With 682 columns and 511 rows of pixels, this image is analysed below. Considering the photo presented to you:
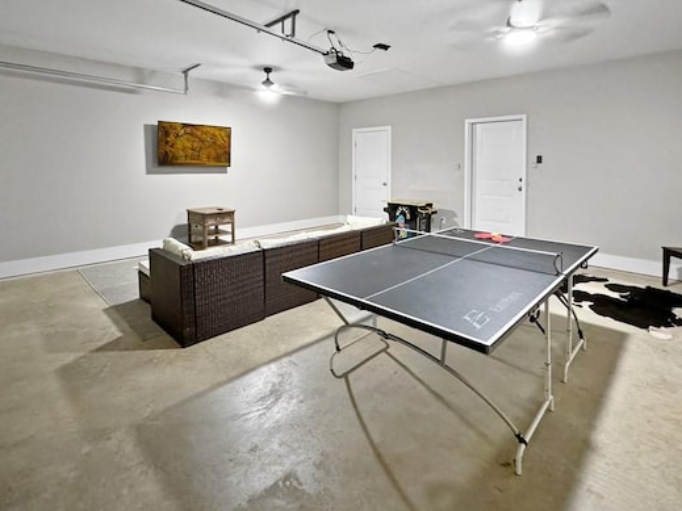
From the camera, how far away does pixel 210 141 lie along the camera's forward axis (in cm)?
644

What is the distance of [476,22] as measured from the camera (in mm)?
3708

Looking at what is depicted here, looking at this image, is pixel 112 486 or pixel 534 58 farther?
pixel 534 58

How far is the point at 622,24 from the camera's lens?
372 centimetres

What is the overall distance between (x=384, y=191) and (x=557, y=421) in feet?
19.9

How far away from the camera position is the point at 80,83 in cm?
513

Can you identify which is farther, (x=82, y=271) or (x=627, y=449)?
(x=82, y=271)

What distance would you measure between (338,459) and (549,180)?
5078 mm

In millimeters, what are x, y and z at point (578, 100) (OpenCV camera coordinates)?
(3066, -1999, 5212)

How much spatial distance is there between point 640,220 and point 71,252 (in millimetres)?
7132

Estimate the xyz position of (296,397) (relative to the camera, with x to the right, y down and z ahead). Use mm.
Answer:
(-260, 827, 2388)

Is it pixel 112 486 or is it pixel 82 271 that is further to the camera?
pixel 82 271

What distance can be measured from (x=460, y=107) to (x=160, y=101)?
4541mm

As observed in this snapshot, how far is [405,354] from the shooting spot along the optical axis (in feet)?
9.47

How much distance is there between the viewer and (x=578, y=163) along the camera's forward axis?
529 cm

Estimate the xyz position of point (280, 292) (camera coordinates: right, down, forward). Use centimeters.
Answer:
(-54, 33, 364)

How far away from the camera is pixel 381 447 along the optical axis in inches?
77.0

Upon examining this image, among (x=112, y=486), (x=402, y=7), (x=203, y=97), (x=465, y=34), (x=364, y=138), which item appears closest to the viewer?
(x=112, y=486)

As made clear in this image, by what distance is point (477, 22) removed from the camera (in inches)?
146

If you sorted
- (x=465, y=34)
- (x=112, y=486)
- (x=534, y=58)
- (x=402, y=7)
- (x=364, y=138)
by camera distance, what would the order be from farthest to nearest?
(x=364, y=138), (x=534, y=58), (x=465, y=34), (x=402, y=7), (x=112, y=486)

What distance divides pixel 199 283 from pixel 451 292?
6.15 feet

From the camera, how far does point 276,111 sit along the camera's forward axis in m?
7.37

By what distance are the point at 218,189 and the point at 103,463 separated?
541cm
